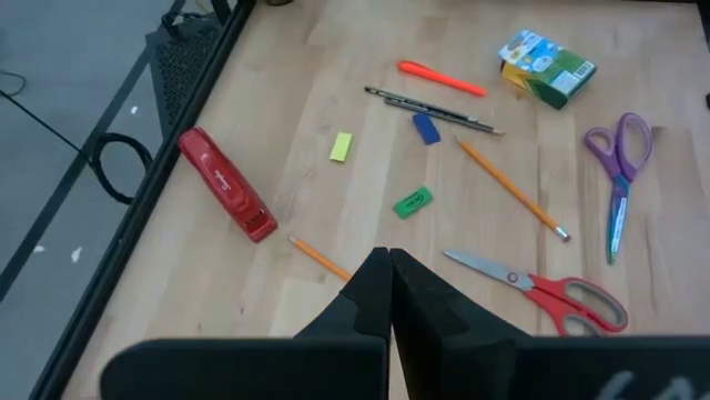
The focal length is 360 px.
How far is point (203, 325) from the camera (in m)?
0.408
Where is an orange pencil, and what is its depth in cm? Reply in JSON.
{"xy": [496, 173], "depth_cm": 45.4}
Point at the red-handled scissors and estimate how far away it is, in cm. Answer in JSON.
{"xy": [546, 290], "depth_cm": 38.3}
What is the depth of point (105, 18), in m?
2.014
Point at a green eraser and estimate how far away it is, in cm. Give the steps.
Location: (419, 198)
Endpoints: (397, 213), (428, 192)
Span in pixels = sqrt((428 - 397)^2 + (213 - 192)^2) = 37 px
Physical span: about 4.8 cm
Distance from the camera = focal length * physical span / span in pixels = 360 * 4.8 / 37 = 46.7 cm
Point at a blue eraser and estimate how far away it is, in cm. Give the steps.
Location: (423, 121)
Endpoints: (418, 113), (434, 143)
Span in pixels = sqrt((434 - 418)^2 + (143 - 113)^2) = 34 px
Physical span: about 4.9 cm
Distance from the camera = focal length * physical span / span in pixels = 360 * 4.9 / 34 = 51.9 cm
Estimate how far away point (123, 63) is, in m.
1.839
